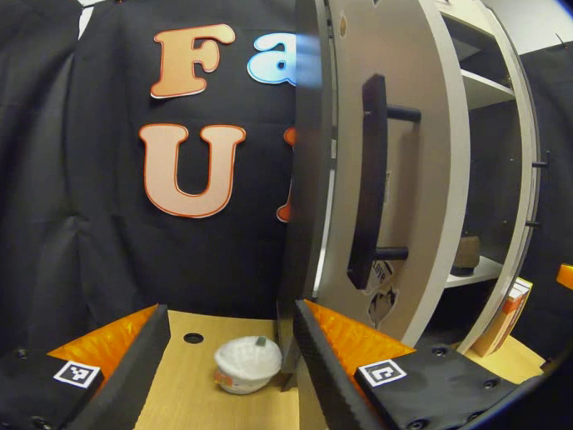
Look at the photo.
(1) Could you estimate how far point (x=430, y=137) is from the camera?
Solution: 14.4 cm.
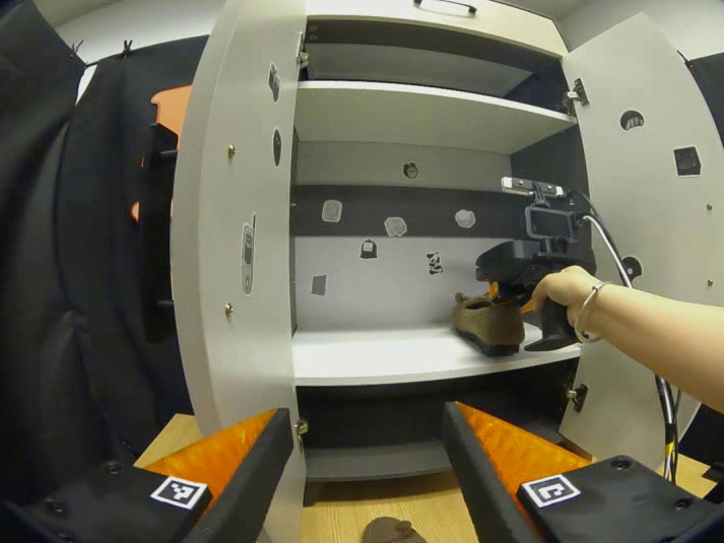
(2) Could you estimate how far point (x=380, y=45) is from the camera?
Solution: 46.2 cm.
